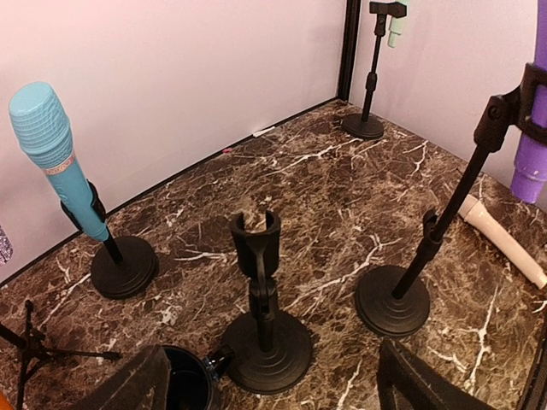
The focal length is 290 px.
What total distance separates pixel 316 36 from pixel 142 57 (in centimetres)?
45.8

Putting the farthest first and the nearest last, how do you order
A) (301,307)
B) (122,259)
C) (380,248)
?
(380,248)
(122,259)
(301,307)

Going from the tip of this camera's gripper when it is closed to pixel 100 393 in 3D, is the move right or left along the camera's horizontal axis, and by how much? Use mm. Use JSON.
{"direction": "left", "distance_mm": 46}

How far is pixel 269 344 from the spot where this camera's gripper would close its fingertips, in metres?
0.225

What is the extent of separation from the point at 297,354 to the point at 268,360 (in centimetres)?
3.5

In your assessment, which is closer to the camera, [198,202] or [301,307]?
[301,307]

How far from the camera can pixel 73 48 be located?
324 mm

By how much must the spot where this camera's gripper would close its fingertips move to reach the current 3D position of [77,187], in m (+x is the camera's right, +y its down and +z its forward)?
(-0.176, -0.071, 0.139)

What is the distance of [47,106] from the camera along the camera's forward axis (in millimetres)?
153

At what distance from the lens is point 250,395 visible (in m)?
0.293

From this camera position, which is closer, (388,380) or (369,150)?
(388,380)

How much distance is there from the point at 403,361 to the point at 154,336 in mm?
351

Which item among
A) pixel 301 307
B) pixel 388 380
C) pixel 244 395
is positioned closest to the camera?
pixel 388 380

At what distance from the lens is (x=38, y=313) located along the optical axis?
0.345 m

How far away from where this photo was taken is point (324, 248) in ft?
1.451

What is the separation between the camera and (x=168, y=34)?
42.1cm

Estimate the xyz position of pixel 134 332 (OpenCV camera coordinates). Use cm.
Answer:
(-17.7, 17.0, 34.3)

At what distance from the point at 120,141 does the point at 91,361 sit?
362 millimetres

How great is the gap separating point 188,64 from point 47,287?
46.2 cm

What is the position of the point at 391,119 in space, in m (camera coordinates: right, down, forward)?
(0.376, -0.263, 0.807)

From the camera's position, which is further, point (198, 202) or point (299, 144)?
point (299, 144)

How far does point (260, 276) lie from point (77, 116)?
0.393m

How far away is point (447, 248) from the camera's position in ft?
1.416

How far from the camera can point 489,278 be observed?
38.2 cm

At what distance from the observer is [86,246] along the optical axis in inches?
17.40

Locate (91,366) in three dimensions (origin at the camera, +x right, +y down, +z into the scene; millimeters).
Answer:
(-231, 212, 302)

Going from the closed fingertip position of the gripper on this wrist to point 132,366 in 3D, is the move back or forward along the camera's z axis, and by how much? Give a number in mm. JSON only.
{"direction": "back", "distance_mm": 19}
